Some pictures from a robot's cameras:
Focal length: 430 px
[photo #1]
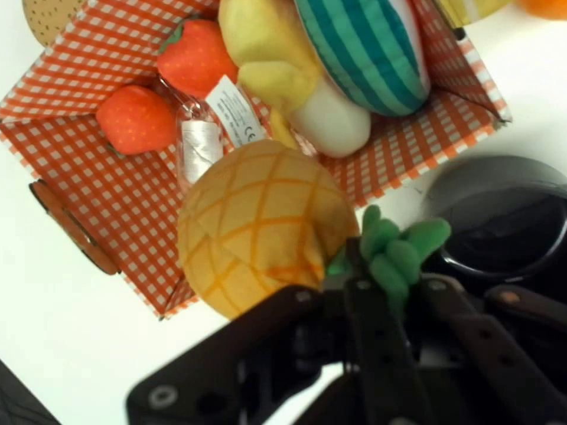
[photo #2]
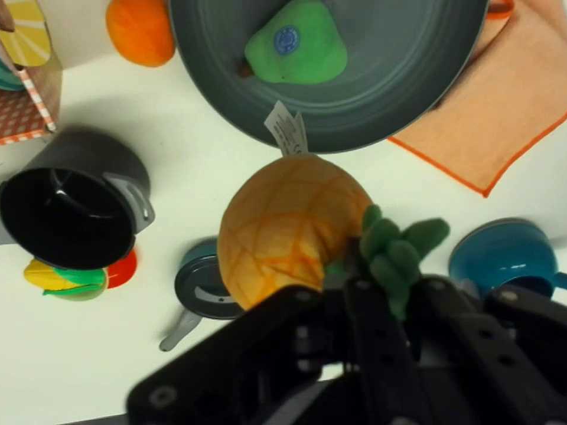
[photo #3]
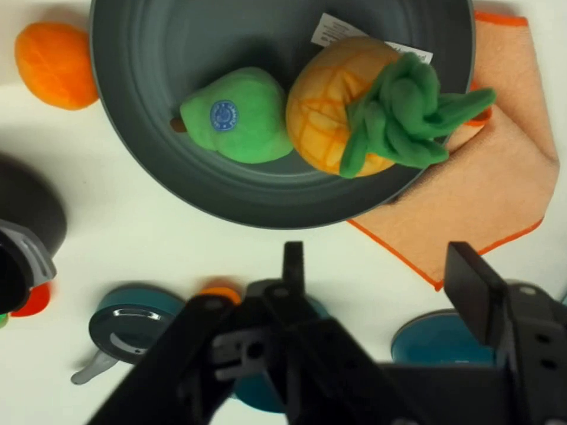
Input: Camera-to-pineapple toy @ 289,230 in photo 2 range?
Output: approx. 16.2 centimetres
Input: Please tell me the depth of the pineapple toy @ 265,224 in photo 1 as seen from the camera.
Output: approx. 16.5 centimetres
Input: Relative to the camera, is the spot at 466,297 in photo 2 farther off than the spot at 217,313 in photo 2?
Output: no
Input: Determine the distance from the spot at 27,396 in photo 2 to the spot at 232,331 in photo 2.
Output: approx. 73.9 centimetres
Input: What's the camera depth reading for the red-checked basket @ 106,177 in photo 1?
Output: approx. 33.0 centimetres
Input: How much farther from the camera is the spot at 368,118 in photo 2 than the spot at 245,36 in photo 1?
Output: 15.7 centimetres
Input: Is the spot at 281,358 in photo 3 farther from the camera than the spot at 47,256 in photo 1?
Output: no
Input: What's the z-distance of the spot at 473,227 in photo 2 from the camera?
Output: approx. 53.4 centimetres
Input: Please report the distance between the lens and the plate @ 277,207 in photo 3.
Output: approx. 37.4 centimetres
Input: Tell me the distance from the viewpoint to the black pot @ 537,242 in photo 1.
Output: approx. 31.7 centimetres
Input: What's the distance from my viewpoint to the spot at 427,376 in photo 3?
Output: approx. 9.2 centimetres
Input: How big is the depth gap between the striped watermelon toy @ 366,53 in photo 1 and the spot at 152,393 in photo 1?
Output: approx. 13.5 centimetres
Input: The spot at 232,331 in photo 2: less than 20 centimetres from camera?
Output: yes
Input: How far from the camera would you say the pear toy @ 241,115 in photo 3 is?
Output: approx. 27.6 centimetres
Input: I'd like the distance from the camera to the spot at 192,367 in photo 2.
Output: approx. 9.4 centimetres
